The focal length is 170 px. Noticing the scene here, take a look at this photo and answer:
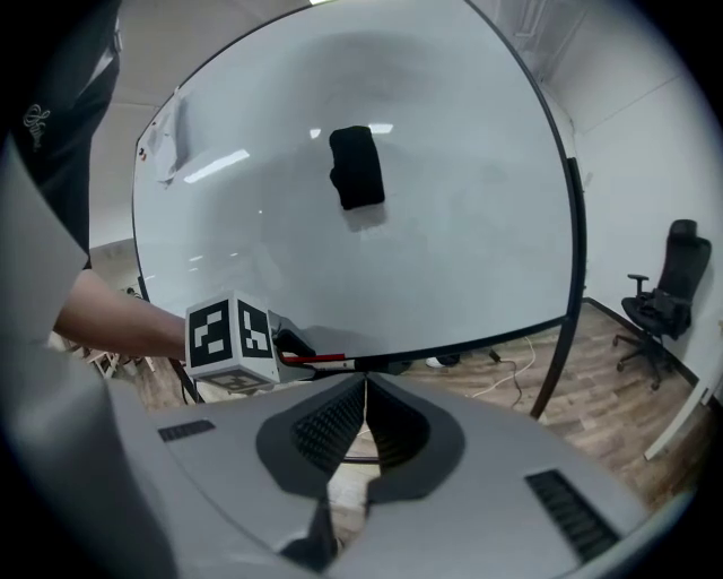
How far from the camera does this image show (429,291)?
24.9cm

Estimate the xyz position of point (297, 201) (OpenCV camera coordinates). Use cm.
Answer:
(-10.2, -13.2, 23.5)

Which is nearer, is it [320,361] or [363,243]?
[363,243]

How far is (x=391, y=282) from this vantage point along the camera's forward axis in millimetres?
252

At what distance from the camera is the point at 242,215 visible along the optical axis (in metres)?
0.249

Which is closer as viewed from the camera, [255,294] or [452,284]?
[452,284]

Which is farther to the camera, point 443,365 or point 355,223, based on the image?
point 443,365

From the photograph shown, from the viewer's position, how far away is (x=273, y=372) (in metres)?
0.151

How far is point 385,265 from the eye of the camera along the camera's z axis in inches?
9.69

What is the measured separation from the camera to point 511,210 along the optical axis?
0.658 ft

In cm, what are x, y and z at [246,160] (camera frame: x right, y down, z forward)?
(-20.6, -22.5, 22.1)

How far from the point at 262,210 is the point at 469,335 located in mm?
407

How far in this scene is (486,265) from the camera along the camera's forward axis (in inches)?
8.97

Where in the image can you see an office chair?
(661, 300)

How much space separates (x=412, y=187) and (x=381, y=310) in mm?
188

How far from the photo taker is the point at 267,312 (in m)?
0.179

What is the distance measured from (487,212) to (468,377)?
143.7 cm

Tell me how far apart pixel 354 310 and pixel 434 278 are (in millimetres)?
133
